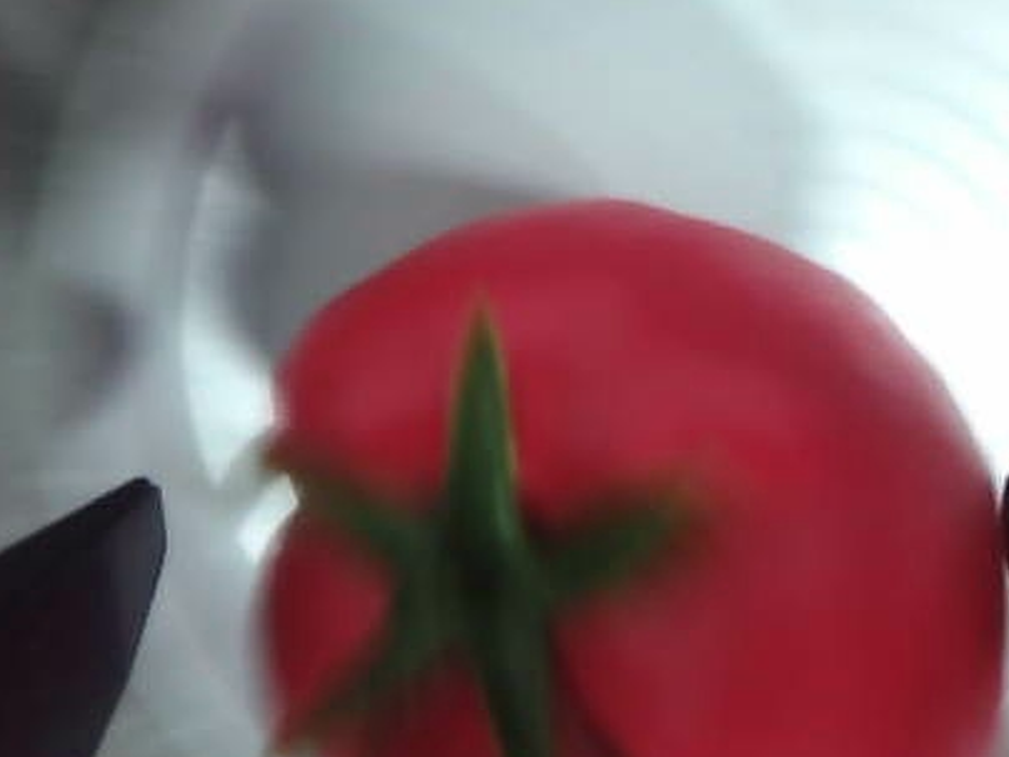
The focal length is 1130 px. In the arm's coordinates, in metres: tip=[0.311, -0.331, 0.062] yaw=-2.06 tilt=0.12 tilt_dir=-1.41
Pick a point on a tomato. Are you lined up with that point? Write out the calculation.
Tomato: at (782, 665)
Where the gripper would land: (597, 503)
Gap right in the picture ≈ 0.013 m
Gap up in the picture ≈ -0.001 m
Picture right, in the arm's axes = (cos(yaw), sin(yaw)) = (cos(-2.06), sin(-2.06)) = (-0.470, -0.883)
Picture up, in the arm's axes = (-sin(yaw), cos(yaw)) = (0.883, -0.470)
Move = gap right × picture right + gap up × picture up = 0.013 × (-0.470, -0.883) + (-0.001) × (0.883, -0.470) = (-0.007, -0.011) m
Target = tip + move = (0.311, -0.331) + (-0.007, -0.011) = (0.304, -0.342) m
Length of the move = √((-0.007)² + (-0.011)²) = 0.013 m
Lined up (within 0.02 m)? 0.013 < 0.02, so yes
